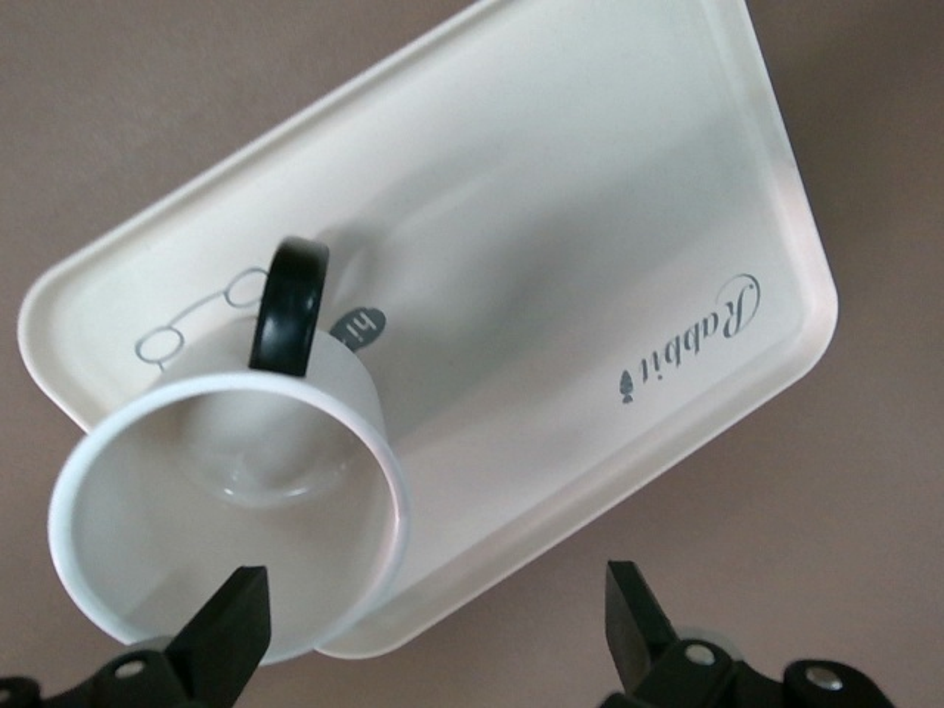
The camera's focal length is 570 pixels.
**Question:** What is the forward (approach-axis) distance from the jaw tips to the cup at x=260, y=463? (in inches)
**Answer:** 3.2 inches or so.

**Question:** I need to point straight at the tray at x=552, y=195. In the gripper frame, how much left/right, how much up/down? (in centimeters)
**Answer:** Shift 4.2 centimeters to the right and 12.4 centimeters up.

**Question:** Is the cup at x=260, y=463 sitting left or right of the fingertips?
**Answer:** Looks like left.

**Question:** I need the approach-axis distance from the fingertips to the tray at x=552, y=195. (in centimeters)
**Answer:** Roughly 8.7 centimeters.

